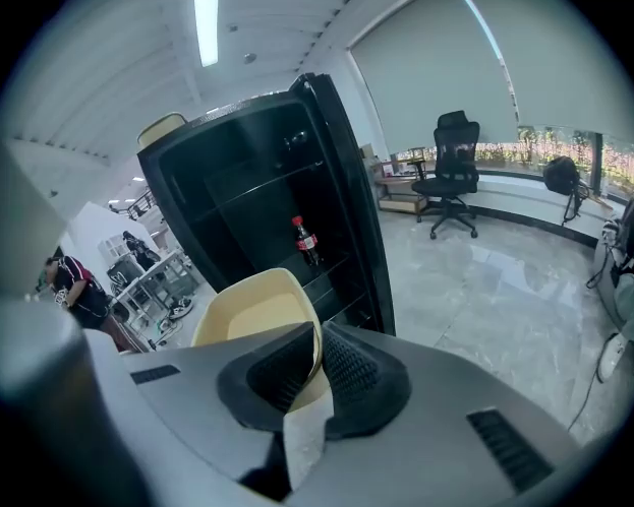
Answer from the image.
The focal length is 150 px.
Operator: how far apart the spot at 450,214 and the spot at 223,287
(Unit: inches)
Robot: 67.0
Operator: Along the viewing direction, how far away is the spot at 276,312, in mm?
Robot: 171
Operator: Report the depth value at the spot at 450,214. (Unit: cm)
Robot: 112.2
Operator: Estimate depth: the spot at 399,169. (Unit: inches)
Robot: 68.1
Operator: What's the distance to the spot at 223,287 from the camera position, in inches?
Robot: 10.9
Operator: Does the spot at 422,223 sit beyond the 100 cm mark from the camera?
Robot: Yes
